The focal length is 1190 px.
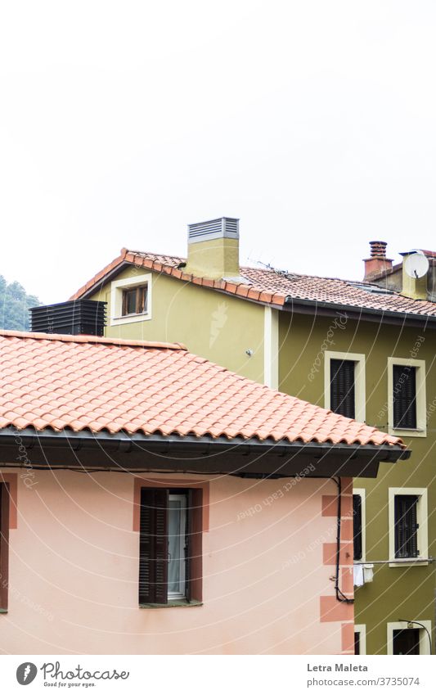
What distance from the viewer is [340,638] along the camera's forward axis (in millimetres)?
11961

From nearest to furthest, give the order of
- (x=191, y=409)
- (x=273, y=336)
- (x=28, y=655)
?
(x=28, y=655) < (x=191, y=409) < (x=273, y=336)

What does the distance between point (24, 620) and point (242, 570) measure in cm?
231

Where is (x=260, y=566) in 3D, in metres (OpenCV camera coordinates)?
(0.41, 2.12, 11.57)

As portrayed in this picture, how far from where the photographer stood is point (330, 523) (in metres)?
12.0

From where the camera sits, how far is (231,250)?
20.6 m

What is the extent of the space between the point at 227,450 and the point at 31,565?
6.87 ft

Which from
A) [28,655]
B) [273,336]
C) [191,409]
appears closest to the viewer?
[28,655]

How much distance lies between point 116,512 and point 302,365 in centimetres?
911

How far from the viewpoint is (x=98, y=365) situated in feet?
42.0

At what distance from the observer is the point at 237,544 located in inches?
452

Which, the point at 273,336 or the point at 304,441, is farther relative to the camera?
the point at 273,336

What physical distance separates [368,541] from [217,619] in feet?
31.8

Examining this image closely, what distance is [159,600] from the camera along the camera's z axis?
11109 mm

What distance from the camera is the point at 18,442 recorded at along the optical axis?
9.92m

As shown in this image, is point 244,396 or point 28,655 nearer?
point 28,655

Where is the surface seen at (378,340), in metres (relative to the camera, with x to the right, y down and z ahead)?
(2.80, -0.13, 20.81)

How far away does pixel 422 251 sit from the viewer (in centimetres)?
2405

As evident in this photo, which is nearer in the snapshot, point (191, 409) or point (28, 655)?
point (28, 655)

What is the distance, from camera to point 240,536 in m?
11.5

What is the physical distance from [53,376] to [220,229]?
9.22 meters

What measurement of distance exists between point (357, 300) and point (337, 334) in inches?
42.6

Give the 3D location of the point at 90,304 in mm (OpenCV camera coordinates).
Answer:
(-1952, -663, 18250)
